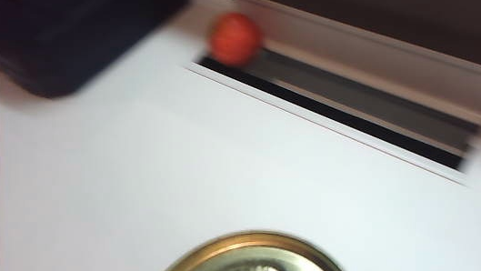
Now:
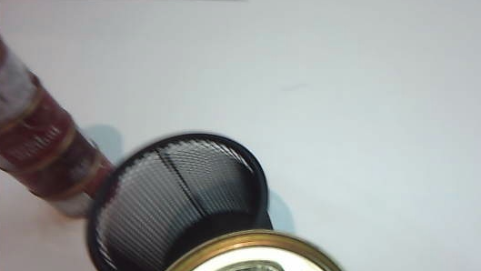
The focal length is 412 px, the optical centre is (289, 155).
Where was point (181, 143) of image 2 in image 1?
out of view
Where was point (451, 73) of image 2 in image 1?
out of view
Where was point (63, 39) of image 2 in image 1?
[269, 163]
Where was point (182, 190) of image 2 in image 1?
out of view
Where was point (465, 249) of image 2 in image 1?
out of view
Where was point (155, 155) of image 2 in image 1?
out of view
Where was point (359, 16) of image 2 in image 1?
out of view
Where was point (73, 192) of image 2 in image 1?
out of view
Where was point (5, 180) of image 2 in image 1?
out of view
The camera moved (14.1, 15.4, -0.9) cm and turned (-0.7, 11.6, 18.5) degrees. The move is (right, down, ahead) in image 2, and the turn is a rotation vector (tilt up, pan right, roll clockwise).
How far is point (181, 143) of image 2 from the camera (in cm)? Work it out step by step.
Same point in image 1: out of view, so can't triangulate
Depth by eye ≈ 23.4 cm
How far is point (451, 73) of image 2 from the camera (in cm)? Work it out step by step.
Same point in image 1: out of view, so can't triangulate
Depth by eye ≈ 36.5 cm
